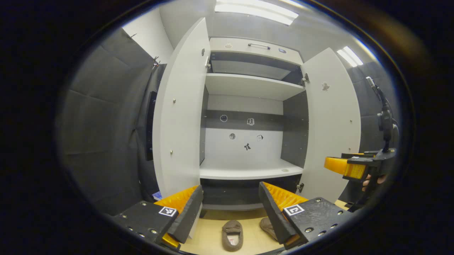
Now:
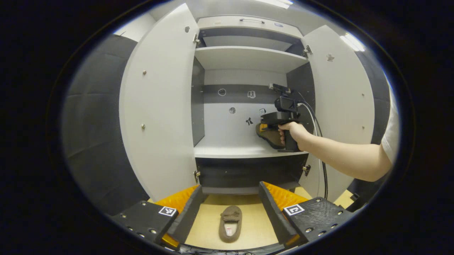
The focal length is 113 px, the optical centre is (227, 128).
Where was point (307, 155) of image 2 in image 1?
[300, 175]
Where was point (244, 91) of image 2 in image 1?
[244, 118]
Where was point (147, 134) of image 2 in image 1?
[173, 158]
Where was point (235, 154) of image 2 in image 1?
[237, 175]
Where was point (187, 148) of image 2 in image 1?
[195, 168]
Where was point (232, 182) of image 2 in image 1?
[231, 201]
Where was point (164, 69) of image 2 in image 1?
[186, 97]
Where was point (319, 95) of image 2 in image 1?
[312, 121]
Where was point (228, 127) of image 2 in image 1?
[227, 151]
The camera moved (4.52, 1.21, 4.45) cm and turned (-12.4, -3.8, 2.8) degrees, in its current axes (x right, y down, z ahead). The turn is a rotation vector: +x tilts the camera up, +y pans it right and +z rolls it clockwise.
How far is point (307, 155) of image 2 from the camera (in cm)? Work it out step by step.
Match in image 1: (300, 175)
Lens distortion: too large to triangulate
Depth ≈ 39.3 cm
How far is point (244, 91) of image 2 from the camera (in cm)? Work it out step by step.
Match in image 1: (244, 118)
Lens distortion: too large to triangulate
Depth ≈ 58.5 cm
